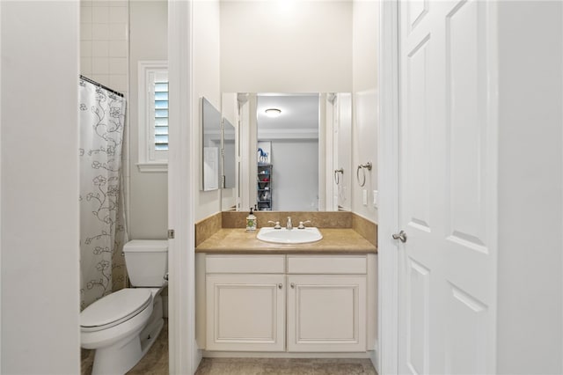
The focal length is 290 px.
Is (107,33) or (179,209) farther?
(107,33)

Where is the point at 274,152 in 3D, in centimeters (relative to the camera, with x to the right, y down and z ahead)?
(-5, -29, 234)

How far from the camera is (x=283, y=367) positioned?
179 cm

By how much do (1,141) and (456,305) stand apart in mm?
1297

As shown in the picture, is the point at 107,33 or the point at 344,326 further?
the point at 107,33

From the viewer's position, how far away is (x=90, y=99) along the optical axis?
2.08 meters

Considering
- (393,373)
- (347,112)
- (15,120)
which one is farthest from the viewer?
(347,112)

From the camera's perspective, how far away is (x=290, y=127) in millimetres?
2330

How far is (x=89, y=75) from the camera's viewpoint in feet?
7.73

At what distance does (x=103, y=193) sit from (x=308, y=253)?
65.4 inches

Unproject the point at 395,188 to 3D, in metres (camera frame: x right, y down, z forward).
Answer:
(0.62, 0.01, 1.56)

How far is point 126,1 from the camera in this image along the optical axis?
2.34m

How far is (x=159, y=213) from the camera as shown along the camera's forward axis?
2.38 meters

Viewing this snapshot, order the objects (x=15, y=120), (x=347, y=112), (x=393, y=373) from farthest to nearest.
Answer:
(x=347, y=112)
(x=393, y=373)
(x=15, y=120)

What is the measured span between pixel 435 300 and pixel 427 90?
882 millimetres

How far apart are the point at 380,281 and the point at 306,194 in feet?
3.08

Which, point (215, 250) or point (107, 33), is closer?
point (215, 250)

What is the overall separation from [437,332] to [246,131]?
1.84 m

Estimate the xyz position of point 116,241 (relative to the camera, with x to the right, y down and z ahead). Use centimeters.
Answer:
(-138, 45, 239)

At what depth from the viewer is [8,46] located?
1.35ft

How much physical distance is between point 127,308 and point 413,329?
162 centimetres

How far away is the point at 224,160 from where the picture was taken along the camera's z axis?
2260 mm

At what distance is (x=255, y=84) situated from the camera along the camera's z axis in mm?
2342
